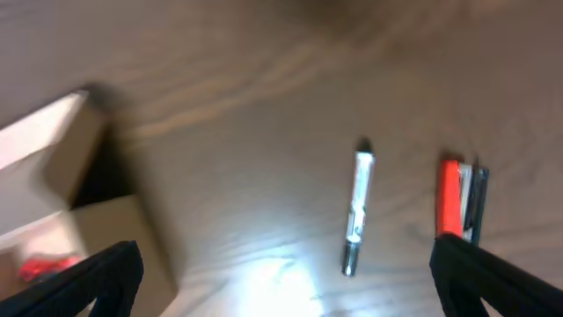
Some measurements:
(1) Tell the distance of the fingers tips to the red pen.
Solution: about 244mm
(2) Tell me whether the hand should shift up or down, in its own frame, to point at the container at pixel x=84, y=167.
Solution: down
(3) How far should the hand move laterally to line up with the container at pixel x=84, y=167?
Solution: left by 200mm
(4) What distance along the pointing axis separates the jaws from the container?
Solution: about 185mm
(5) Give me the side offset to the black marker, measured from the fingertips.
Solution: right by 82mm
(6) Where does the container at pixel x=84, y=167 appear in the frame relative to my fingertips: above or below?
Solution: above
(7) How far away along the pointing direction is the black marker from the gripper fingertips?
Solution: about 180mm
